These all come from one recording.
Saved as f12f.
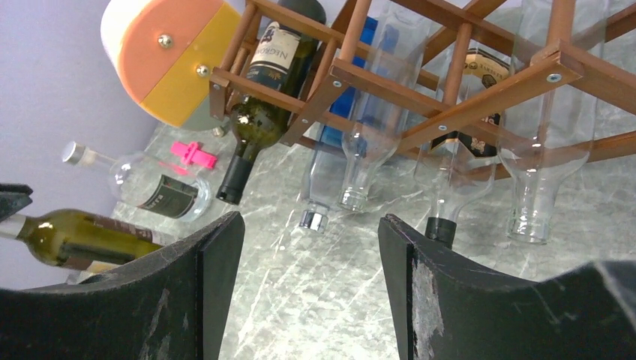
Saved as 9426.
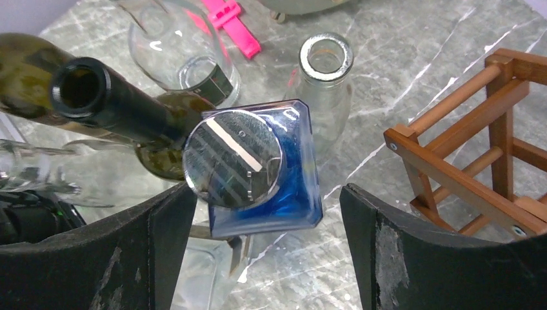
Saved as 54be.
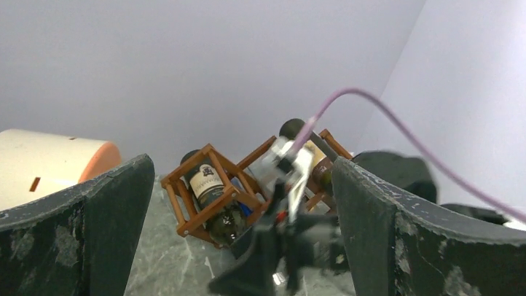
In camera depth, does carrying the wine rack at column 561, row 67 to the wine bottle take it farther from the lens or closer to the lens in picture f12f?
farther

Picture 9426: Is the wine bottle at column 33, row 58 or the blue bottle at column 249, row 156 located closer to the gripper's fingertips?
the blue bottle

